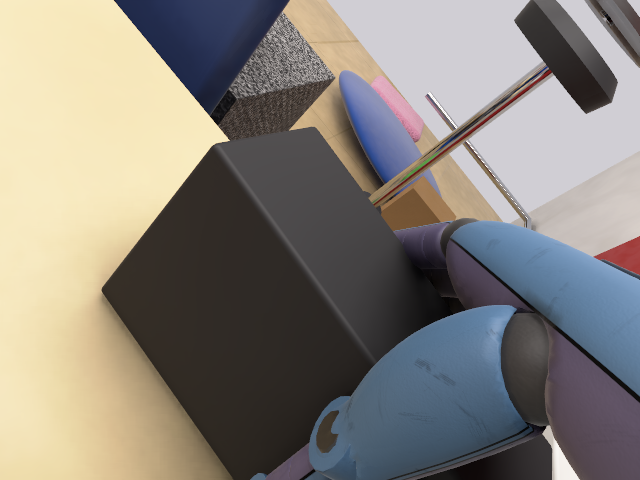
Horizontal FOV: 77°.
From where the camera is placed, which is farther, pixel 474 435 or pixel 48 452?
pixel 48 452

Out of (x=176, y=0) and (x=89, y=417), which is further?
(x=176, y=0)

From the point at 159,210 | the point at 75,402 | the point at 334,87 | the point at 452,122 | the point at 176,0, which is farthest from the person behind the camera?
the point at 452,122

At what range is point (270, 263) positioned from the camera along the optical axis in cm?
11.9

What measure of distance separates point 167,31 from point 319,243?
296 millimetres

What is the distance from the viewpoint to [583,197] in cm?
254.7

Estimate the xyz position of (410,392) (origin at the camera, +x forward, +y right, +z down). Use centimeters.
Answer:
(8.8, 2.0, 3.3)

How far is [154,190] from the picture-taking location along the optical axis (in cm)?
21.9

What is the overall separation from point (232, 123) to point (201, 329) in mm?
457

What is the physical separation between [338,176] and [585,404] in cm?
10.9

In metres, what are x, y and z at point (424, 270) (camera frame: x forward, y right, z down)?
(0.172, 0.045, 0.013)

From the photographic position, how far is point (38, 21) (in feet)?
0.741

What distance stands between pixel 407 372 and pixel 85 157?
192 mm

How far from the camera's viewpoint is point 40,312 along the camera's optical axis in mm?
156

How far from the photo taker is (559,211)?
262.4 cm

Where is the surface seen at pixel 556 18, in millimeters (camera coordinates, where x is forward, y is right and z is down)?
(818, 484, -453)

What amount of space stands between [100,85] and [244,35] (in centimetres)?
12.0

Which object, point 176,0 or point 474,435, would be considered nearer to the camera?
point 474,435

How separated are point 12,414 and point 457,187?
10.039 ft

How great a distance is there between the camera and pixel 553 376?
2.79 inches

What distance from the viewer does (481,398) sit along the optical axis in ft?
0.258

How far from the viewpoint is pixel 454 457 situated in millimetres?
86

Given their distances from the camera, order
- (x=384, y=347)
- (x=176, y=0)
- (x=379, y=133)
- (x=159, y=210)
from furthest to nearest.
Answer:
(x=379, y=133) → (x=176, y=0) → (x=159, y=210) → (x=384, y=347)
